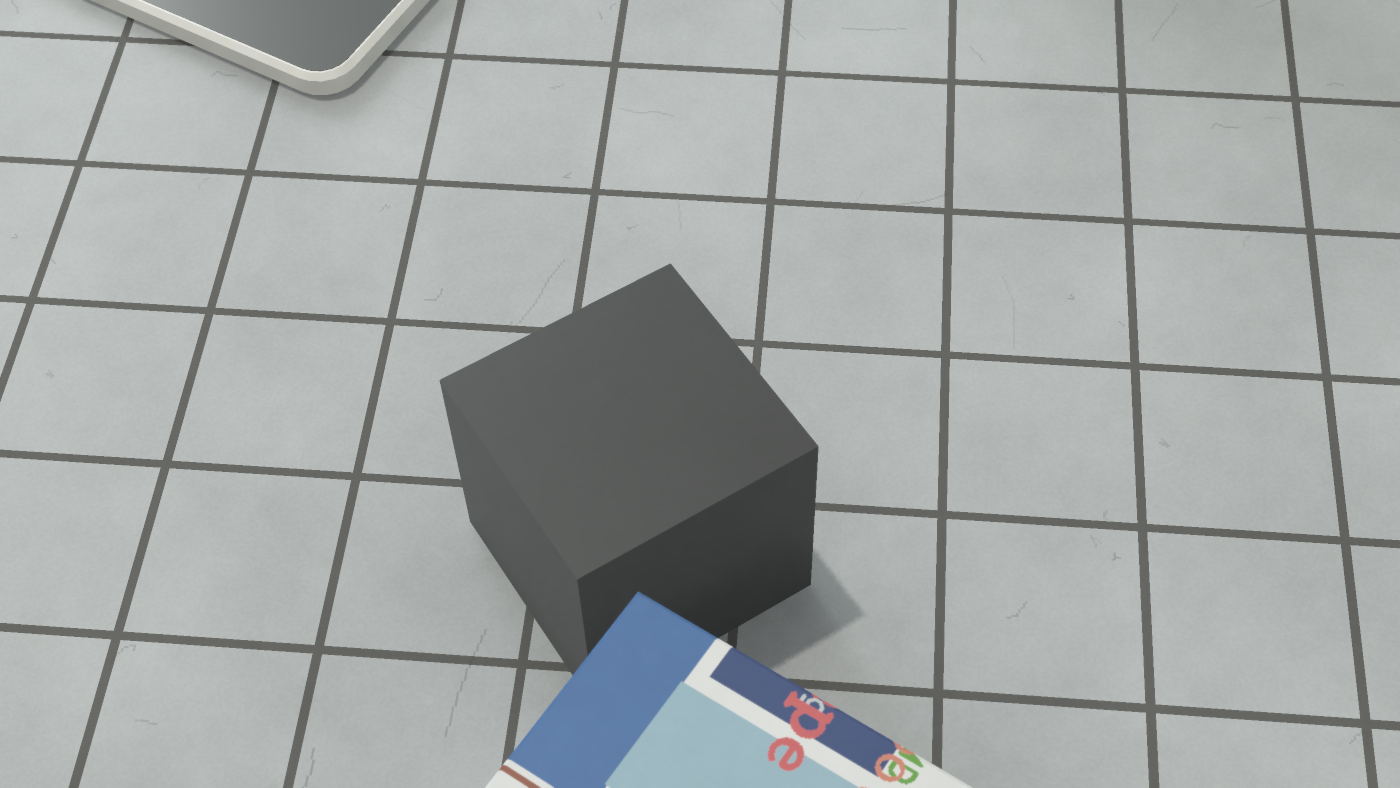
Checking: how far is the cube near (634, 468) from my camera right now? approximately 14.8 inches
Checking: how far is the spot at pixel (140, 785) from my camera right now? approximately 15.7 inches
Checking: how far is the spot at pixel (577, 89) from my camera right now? approximately 19.9 inches
